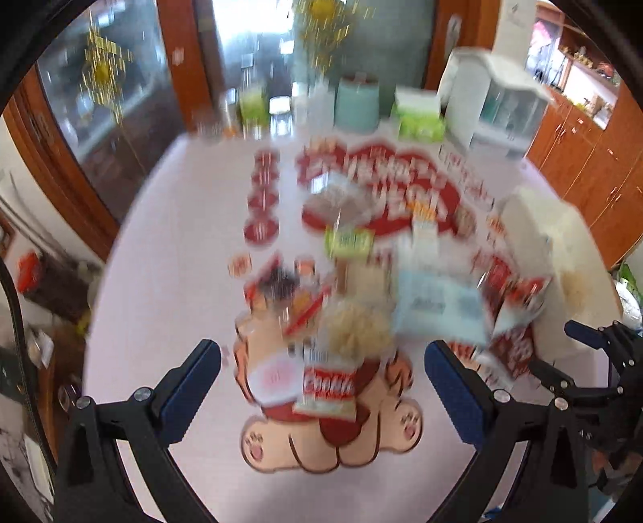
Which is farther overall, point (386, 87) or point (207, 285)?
point (386, 87)

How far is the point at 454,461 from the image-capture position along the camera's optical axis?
0.20 meters

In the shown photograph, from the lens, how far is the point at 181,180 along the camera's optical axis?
1.474 feet

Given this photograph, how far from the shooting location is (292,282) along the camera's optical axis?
1.004 ft

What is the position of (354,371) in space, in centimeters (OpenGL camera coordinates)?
(3.9, -11.0, -26.0)

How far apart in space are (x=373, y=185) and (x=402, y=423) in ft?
1.25

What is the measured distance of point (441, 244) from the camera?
0.36 meters

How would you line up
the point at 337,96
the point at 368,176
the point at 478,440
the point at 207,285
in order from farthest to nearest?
the point at 337,96 > the point at 368,176 > the point at 207,285 > the point at 478,440

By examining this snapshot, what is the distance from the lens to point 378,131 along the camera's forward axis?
0.54 m

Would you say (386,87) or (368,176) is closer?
(368,176)

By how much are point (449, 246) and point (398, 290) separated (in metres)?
0.16

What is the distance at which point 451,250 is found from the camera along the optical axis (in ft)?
1.16

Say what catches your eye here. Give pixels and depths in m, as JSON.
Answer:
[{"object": "green packet", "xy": [349, 241], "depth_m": 0.337}, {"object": "red-and-white snack packet", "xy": [328, 392], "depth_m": 0.238}]

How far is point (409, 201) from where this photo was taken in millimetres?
405

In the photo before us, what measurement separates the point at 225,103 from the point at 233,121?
54 mm

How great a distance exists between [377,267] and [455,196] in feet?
0.84

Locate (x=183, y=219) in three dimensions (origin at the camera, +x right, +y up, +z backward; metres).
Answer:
(-0.243, 0.094, -0.387)

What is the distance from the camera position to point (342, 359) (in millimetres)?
256
